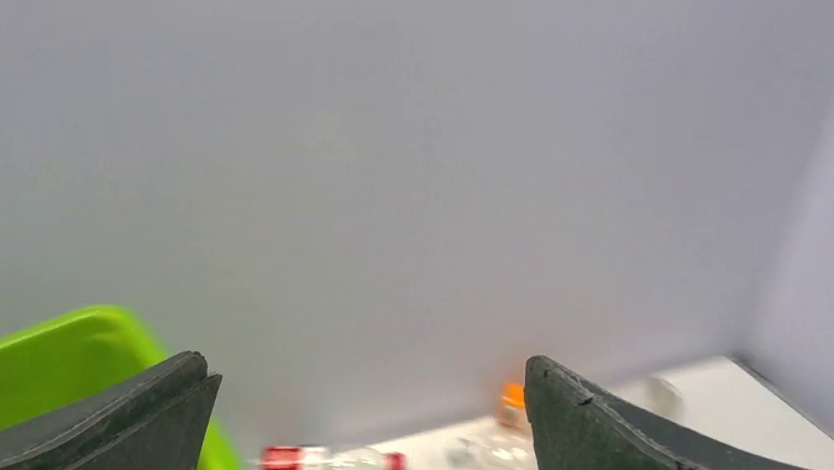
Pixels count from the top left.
**left or right of the jaws: the tall lime-green plastic bin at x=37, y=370
A. left B. right**
A

**Estimate how much forward motion is left before the fingertips draw even with the tall lime-green plastic bin.
A. 7 in B. 14 in**
A

